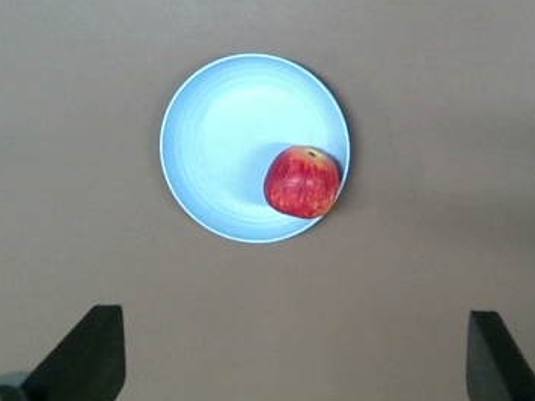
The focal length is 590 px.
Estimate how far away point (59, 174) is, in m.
0.649
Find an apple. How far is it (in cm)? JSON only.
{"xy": [303, 178], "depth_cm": 56.3}
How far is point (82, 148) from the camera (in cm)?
64.3
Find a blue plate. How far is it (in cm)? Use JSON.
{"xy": [243, 109], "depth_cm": 61.8}
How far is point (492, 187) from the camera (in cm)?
62.1
